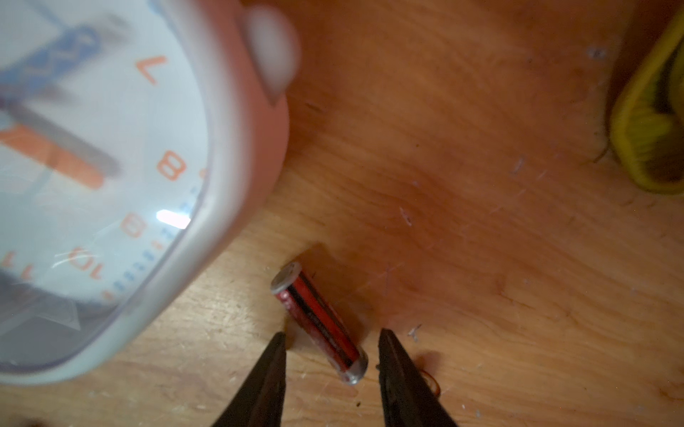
depth of the red battery at x=320, y=321
roughly 0.087 m

How long is the red battery at x=320, y=321?
roughly 0.051 m

Estimate the real-world distance between the red battery at x=320, y=321 and the white square clock at x=92, y=166.
roughly 0.074 m

